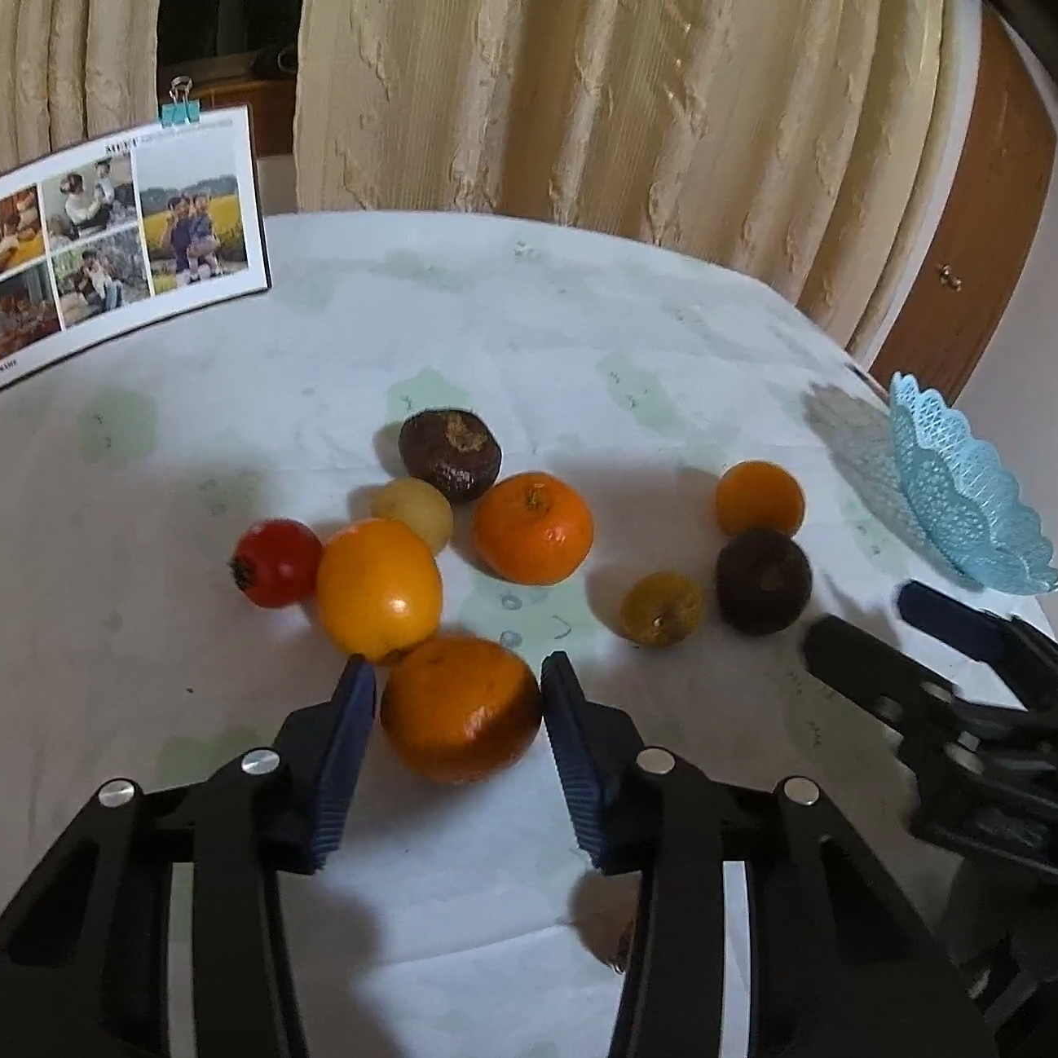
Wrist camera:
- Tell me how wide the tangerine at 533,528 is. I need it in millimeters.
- Approximately 40 millimeters
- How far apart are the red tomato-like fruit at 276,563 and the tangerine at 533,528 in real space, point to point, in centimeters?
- Approximately 7.7 centimeters
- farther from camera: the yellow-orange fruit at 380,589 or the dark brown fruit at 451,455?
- The dark brown fruit
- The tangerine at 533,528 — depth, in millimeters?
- Approximately 152 millimeters
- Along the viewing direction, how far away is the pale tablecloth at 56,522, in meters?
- Approximately 0.160 meters
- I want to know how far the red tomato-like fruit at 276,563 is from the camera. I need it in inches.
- Approximately 5.5 inches
